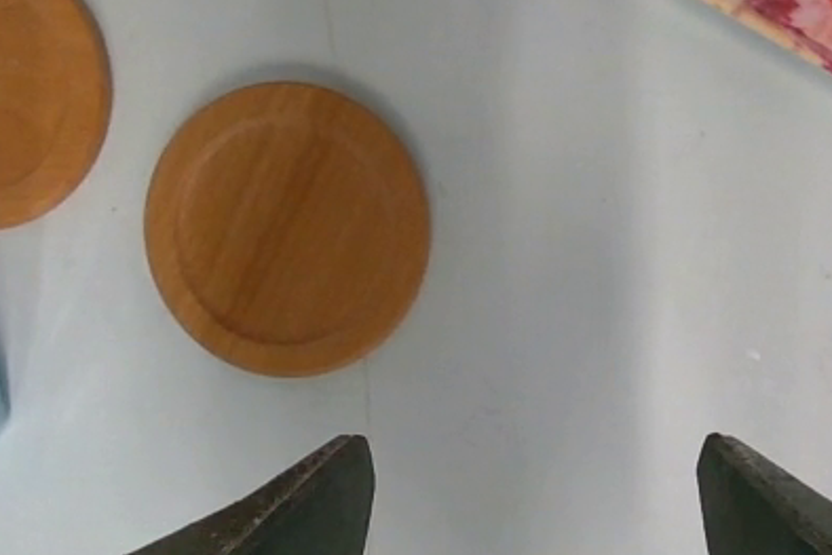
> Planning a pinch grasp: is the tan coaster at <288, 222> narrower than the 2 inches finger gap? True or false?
False
